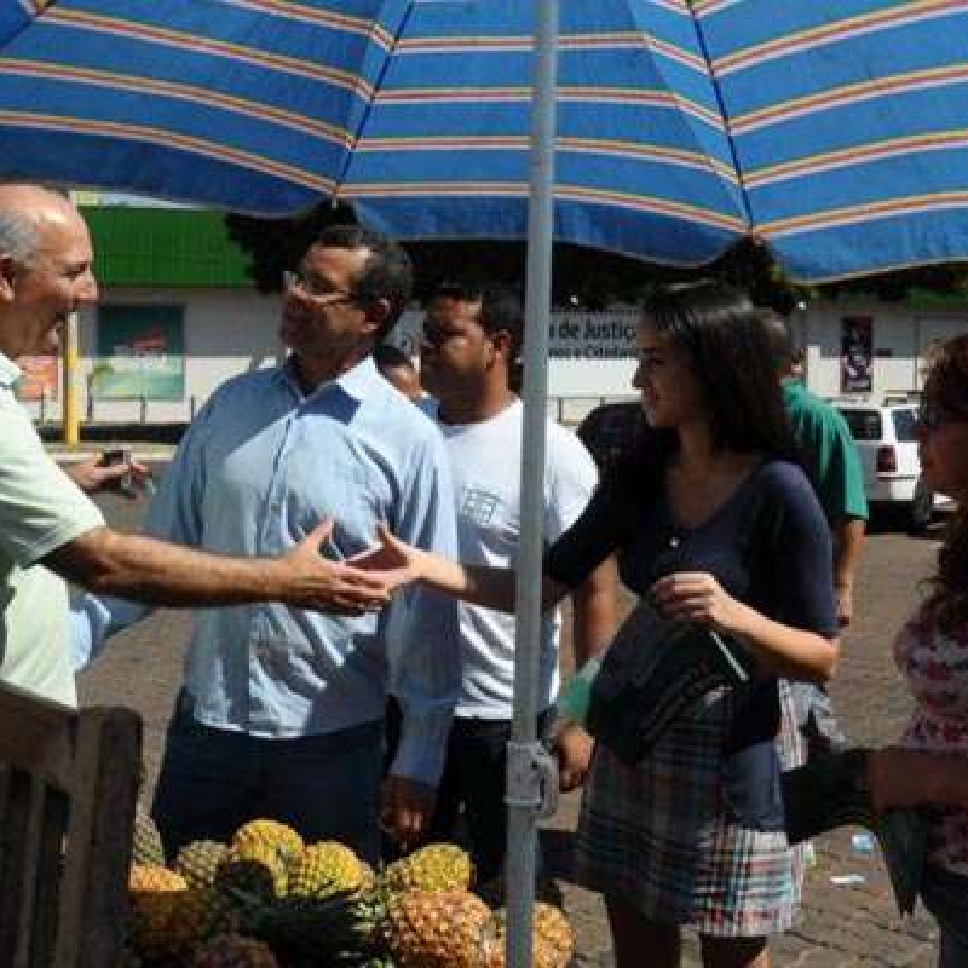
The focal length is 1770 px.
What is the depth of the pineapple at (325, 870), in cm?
320.3
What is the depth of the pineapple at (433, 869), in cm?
315.6
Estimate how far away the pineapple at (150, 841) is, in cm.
338.4
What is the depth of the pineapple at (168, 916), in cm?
293.8
